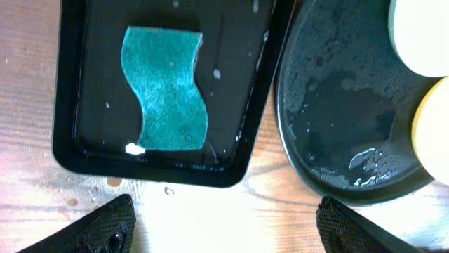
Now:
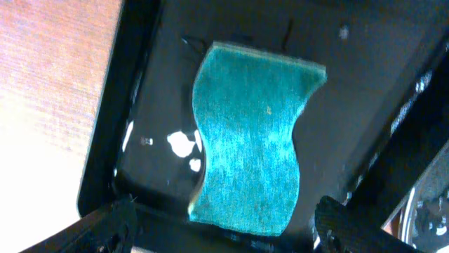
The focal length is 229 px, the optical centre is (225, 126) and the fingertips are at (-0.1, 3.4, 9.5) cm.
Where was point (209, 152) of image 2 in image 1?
[141, 100]
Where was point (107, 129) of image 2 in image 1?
[64, 100]
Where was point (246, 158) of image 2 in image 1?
[165, 98]
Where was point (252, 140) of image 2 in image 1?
[166, 84]
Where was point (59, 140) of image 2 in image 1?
[25, 118]
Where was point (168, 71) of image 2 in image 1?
[100, 50]
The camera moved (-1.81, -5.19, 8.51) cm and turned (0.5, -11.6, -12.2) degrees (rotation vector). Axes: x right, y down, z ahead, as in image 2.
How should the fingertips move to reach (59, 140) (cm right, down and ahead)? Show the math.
Match in image 1: (25, 118)
Lens distortion: small
Without the rotation = (25, 118) rotated by (-0.5, 11.6, 12.2) degrees = (100, 89)
Shift in y = 89 - 140 = -51 px
Pixels from centre = 89 - 126 = -37 px
Depth = (focal length * move down - pixels from centre * move ahead) / shift = (229 * (-5.19) - (-37) * 8.51) / (-51) = (-1188.51 - (-314.87)) / (-51) = -873.64 / (-51) = 17.1 cm
Right of the camera = (x - centre x) * depth / focal length = (59 - 225) * 17.1 / 229 = -12.4 cm
Down from the camera = (y - centre y) * depth / focal length = (140 - 126) * 17.1 / 229 = 1.0 cm
From the fingertips = (right, down, depth) - fingertips = (-12.4, 1.0, 17.1) - (-0.1, 3.4, 9.5) = (-12.3, -2.4, 7.6) cm
Would the fingertips close on that exact spot? no
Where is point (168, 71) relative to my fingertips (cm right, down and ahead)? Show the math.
Match in image 1: (100, 50)
Lens distortion: small
Without the rotation = (100, 50) rotated by (-0.5, 11.6, 12.2) degrees = (171, 40)
Shift in y = 40 - 71 = -31 px
Pixels from centre = 40 - 126 = -86 px
Depth = (focal length * move down - pixels from centre * move ahead) / shift = (229 * (-5.19) - (-86) * 8.51) / (-31) = (-1188.51 - (-731.86)) / (-31) = -456.65 / (-31) = 14.7 cm
Right of the camera = (x - centre x) * depth / focal length = (168 - 225) * 14.7 / 229 = -3.7 cm
Down from the camera = (y - centre y) * depth / focal length = (71 - 126) * 14.7 / 229 = -3.5 cm
From the fingertips = (right, down, depth) - fingertips = (-3.7, -3.5, 14.7) - (-0.1, 3.4, 9.5) = (-3.6, -6.9, 5.2) cm
Would the fingertips close on that exact spot? no
